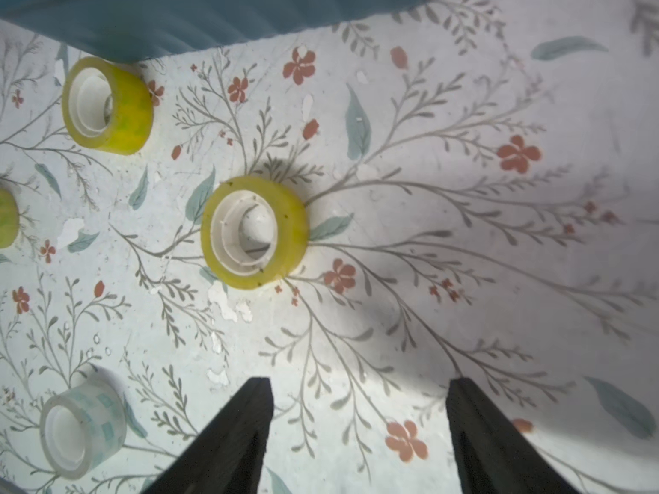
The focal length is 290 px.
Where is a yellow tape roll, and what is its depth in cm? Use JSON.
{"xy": [101, 106], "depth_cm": 17.3}
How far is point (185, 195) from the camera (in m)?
0.16
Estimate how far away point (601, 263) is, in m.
0.11
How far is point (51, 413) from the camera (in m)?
0.17
